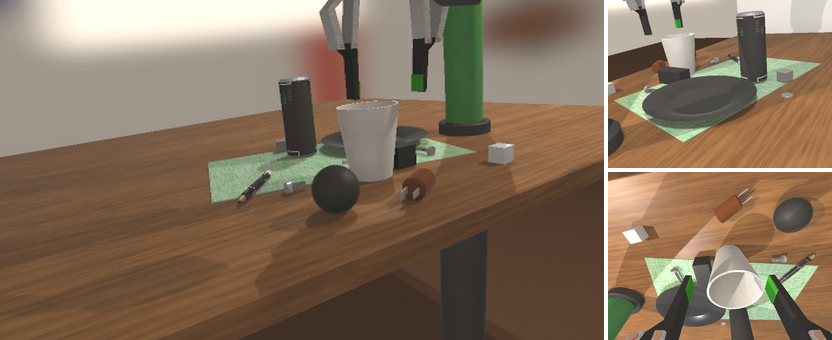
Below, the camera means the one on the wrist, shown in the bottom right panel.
Question: Please determine how far apart the cup @ (734, 283) and the ball @ (792, 215) are.
Answer: 14.1 cm.

Question: What is the Euclidean distance between the cube @ (636, 234) and the charger @ (729, 207)?
Answer: 15.9 cm.

Question: How far from the camera would you say the pen @ (797, 268) is?
Answer: 24.0 cm.

Question: how far is it the pen @ (797, 268) to the block @ (702, 271)
Answer: 20.9 cm.

Question: Please report the distance between the lens and the bolt @ (781, 259).
Answer: 22.6 cm.

